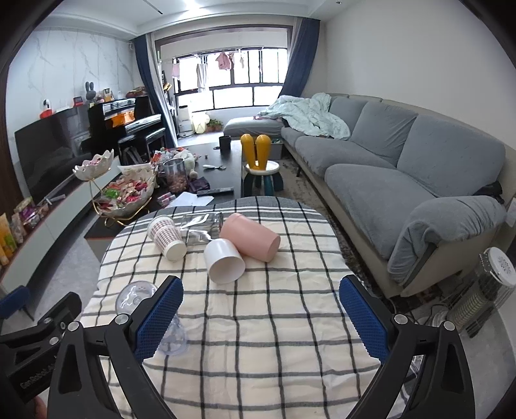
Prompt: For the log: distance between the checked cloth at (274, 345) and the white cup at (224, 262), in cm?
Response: The distance is about 16.1 centimetres.

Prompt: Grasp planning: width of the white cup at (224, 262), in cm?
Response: About 6.2 centimetres across.

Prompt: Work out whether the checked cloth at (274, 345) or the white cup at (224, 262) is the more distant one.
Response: The white cup, by depth.

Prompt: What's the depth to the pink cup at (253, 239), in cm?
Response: It's about 37.4 centimetres away.

